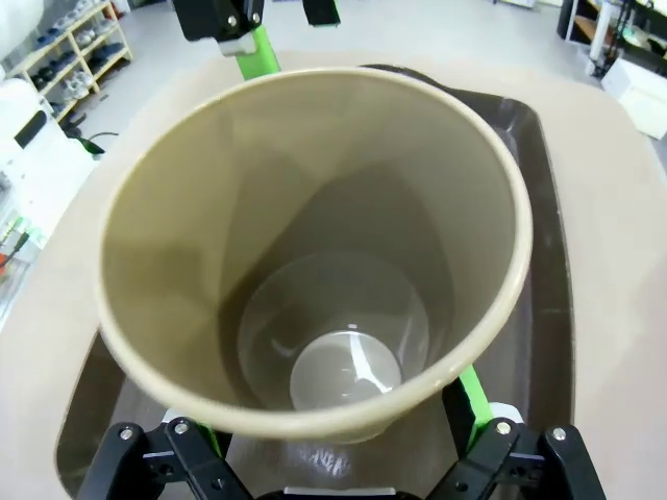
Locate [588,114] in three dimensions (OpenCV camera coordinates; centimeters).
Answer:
(27.8, -16.3, 32.8)

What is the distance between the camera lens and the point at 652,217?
0.819 ft

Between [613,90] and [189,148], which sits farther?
[613,90]

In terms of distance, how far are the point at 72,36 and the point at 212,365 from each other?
2942 mm

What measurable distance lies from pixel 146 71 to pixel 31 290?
2.668 m

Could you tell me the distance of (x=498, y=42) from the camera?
2017 mm

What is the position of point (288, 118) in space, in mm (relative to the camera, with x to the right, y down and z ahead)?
(-13, -41, 102)

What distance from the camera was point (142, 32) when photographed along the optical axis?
2.796 meters

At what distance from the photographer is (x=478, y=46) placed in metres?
1.985

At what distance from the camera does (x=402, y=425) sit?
19.1 cm

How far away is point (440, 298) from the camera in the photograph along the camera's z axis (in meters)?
0.129

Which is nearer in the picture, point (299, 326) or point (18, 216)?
point (299, 326)

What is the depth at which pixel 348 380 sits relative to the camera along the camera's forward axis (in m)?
0.158

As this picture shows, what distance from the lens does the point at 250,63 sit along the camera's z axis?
0.608 feet

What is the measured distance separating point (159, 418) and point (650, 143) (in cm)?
233.6

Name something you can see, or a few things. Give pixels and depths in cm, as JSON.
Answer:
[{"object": "tan cup", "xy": [314, 251], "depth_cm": 14.4}]

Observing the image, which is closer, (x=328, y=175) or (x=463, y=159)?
(x=463, y=159)

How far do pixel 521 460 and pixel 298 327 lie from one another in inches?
4.12
